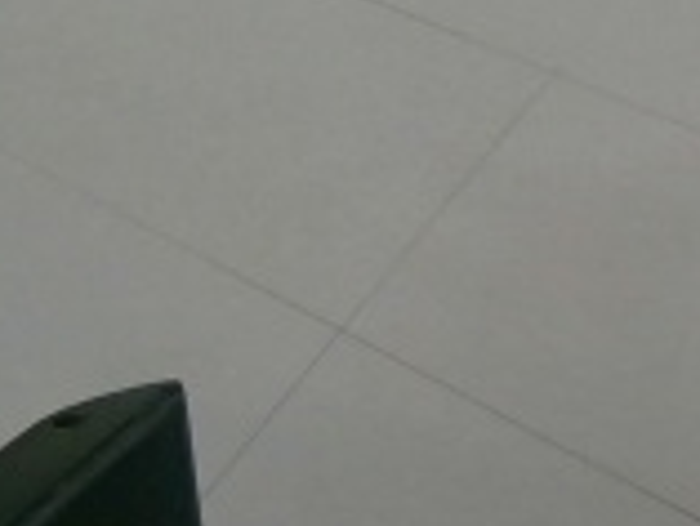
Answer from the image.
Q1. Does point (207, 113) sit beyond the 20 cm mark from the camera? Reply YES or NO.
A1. YES

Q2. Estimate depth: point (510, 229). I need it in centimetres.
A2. Point (510, 229) sits about 23.2 cm away.

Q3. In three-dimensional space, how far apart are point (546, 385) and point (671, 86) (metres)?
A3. It's about 0.095 m.

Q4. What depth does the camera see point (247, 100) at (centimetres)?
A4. Estimated at 27.5 cm.

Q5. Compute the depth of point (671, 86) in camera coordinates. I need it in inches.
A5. I'd estimate 9.8 in.

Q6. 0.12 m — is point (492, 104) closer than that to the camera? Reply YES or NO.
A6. NO

